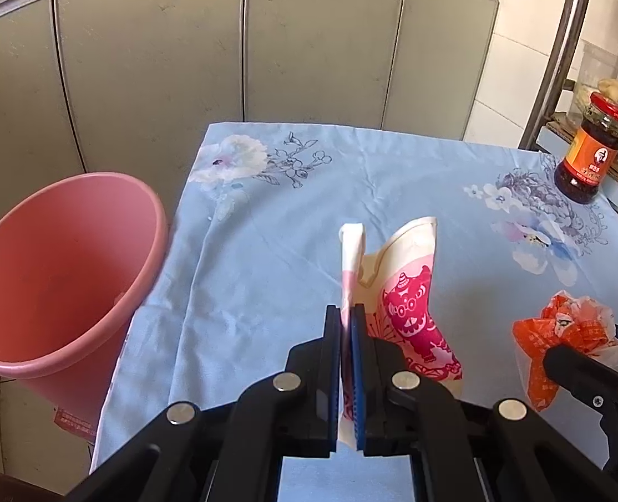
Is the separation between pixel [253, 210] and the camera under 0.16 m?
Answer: No.
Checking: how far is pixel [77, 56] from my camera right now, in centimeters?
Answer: Close to 47.6 cm.
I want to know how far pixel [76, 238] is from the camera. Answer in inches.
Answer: Estimated at 12.9 in.
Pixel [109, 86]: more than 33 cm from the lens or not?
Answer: Yes.
